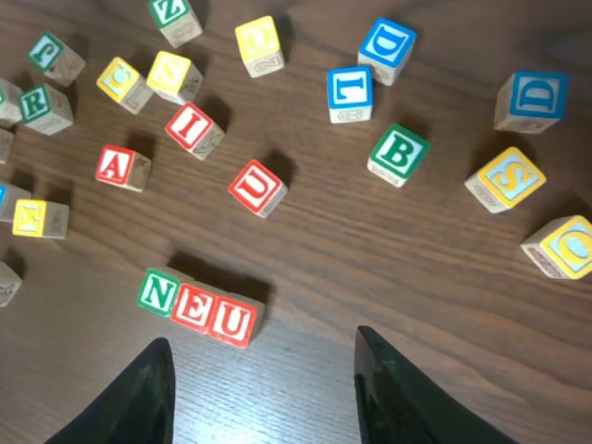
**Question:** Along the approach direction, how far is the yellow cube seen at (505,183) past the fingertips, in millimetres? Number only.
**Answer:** 169

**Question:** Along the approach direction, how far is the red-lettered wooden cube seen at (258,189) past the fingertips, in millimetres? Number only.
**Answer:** 201

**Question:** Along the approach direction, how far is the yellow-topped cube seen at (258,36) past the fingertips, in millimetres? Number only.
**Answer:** 261

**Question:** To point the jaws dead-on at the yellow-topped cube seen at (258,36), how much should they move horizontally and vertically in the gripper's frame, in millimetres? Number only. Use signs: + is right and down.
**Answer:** 2, -72

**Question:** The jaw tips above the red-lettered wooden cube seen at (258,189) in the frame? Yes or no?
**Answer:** No

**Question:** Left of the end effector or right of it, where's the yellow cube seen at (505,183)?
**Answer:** right

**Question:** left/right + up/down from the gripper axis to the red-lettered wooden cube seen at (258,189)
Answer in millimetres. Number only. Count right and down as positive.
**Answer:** 3, 29

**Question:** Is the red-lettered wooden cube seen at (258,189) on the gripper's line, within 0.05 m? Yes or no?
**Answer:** Yes

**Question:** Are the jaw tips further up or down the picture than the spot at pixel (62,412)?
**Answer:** Up

